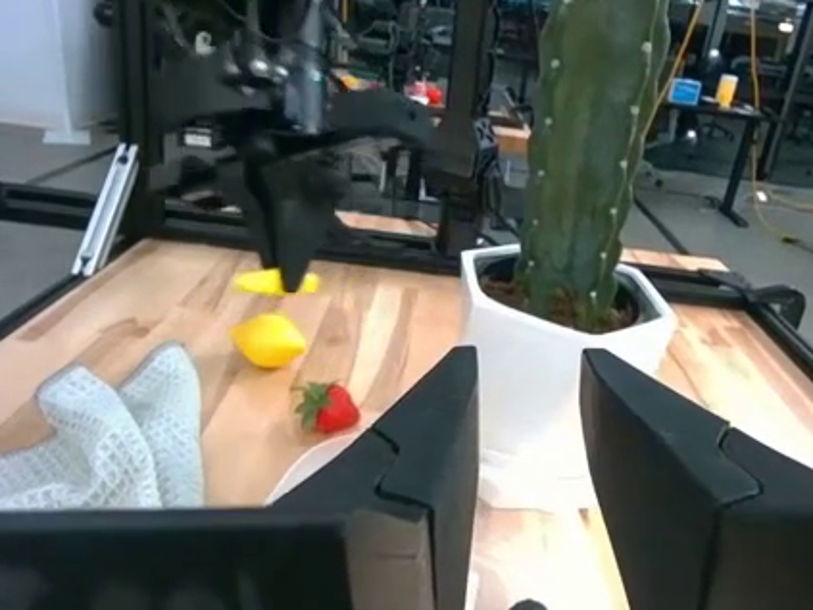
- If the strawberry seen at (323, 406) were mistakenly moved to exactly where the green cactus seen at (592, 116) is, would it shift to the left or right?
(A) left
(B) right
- B
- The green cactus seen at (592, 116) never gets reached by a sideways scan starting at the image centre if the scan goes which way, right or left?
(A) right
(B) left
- B
